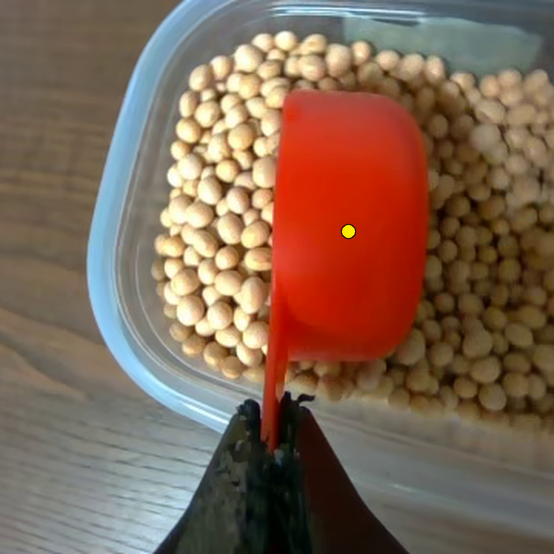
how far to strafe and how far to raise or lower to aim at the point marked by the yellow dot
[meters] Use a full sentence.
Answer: The alignment correction needed for the point marked by the yellow dot in the gripper's own frame is 0.017 m to the right and 0.039 m up.
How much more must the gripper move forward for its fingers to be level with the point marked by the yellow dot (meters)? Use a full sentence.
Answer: The point marked by the yellow dot lies ahead of the gripper tips, along the gripper axis, by 0.019 m.
